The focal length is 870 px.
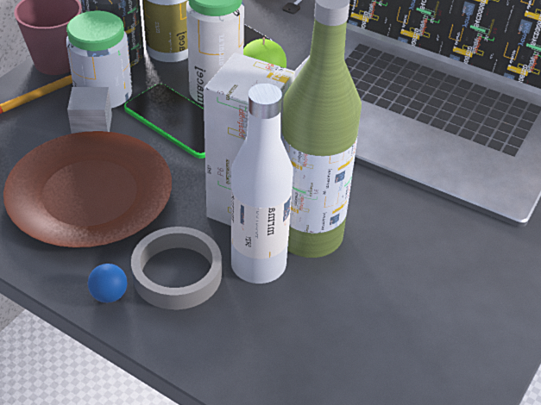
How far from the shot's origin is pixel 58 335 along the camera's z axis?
6.475 feet

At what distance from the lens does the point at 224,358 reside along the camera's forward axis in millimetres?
850

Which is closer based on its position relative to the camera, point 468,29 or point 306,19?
point 468,29

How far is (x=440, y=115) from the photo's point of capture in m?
1.107

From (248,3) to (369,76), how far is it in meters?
0.251

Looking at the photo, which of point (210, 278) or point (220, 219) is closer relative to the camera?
point (210, 278)

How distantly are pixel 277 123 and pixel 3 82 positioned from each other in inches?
20.18

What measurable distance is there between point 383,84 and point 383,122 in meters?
0.077

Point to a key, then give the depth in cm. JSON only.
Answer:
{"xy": [292, 7], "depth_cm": 128.8}

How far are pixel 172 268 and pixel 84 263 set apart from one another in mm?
96

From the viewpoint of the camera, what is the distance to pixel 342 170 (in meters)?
0.865

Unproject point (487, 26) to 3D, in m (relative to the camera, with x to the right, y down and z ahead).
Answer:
(0.283, -0.231, 1.135)

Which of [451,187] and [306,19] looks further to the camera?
[306,19]

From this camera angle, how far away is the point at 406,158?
41.27 inches

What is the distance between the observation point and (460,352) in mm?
865

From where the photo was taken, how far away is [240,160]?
32.32 inches

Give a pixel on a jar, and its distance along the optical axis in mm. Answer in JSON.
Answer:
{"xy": [100, 54], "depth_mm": 1045}

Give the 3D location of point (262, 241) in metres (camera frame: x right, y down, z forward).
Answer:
(-0.008, 0.039, 0.871)

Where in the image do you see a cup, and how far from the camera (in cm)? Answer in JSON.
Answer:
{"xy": [49, 39], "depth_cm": 110.6}

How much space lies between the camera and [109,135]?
3.460 feet
